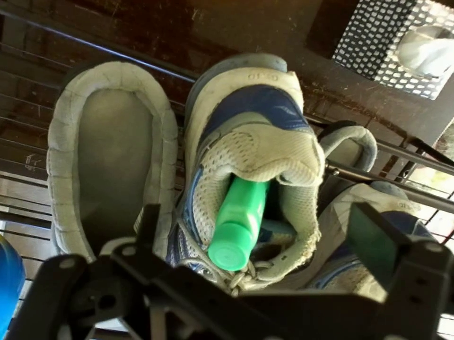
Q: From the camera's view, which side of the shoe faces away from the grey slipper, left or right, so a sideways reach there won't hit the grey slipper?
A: right
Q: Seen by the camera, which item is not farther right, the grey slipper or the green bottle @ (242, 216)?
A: the grey slipper
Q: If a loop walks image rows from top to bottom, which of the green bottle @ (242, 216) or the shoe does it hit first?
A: the shoe
